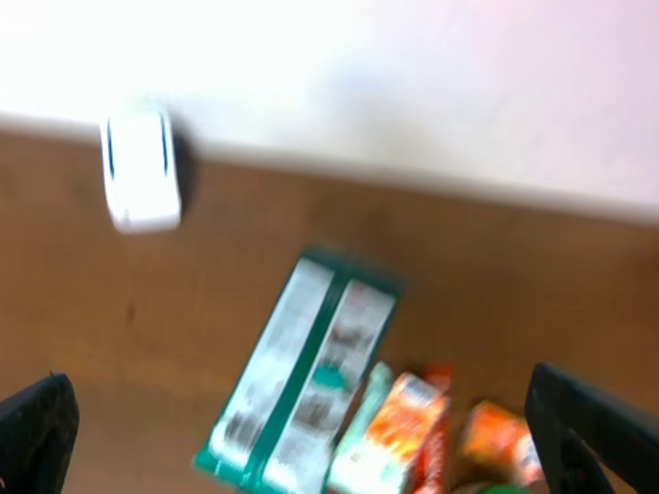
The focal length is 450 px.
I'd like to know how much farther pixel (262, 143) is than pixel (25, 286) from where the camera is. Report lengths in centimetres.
11.0 centimetres

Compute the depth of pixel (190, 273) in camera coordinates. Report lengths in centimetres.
57.3 centimetres

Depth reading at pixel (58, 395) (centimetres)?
8.5 centimetres

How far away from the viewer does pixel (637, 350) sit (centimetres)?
60.1 centimetres

